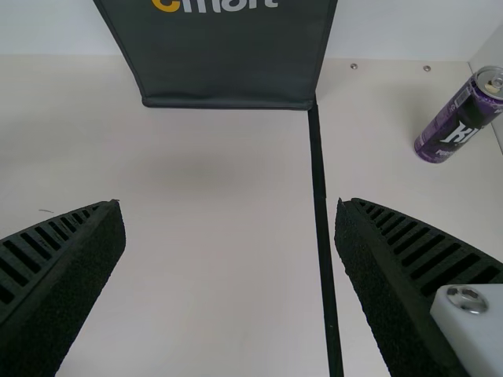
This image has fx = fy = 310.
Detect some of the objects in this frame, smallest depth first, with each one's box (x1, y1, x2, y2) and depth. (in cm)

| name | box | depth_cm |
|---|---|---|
| purple soda can | [414, 66, 503, 163] | 37.1 |
| black shopping bag | [94, 0, 336, 109] | 44.4 |

